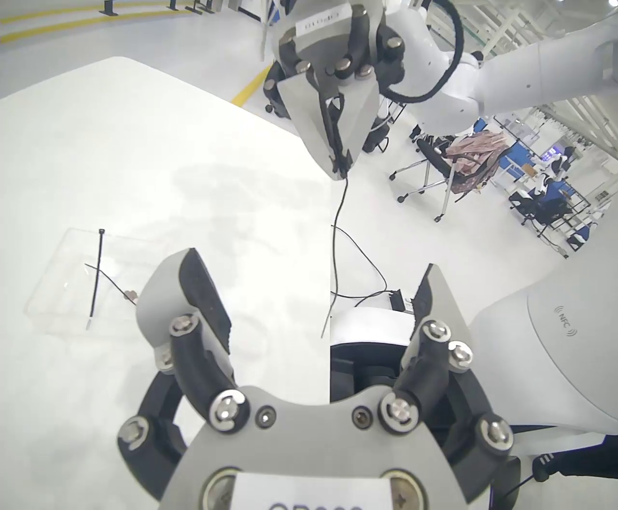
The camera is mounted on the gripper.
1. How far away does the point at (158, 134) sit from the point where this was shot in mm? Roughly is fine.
407
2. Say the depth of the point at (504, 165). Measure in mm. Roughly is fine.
4109
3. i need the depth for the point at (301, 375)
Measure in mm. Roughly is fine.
268
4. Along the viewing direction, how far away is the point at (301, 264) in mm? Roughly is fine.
372
